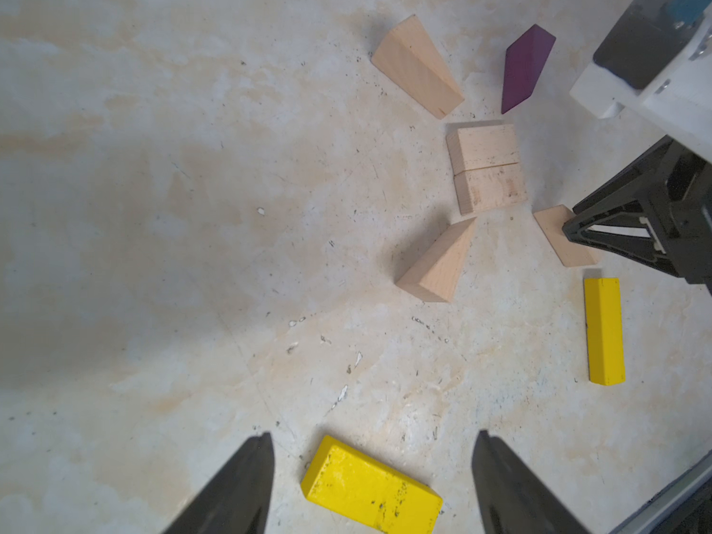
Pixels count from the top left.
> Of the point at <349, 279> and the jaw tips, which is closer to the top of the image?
the point at <349, 279>
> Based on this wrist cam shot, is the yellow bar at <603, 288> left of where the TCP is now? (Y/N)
N
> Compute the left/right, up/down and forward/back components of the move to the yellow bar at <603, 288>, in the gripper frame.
right by 21.6 centimetres, then down by 6.2 centimetres, then forward by 18.2 centimetres
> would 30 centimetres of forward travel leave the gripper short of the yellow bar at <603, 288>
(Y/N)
N
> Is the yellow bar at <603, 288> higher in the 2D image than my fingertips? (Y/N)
Y
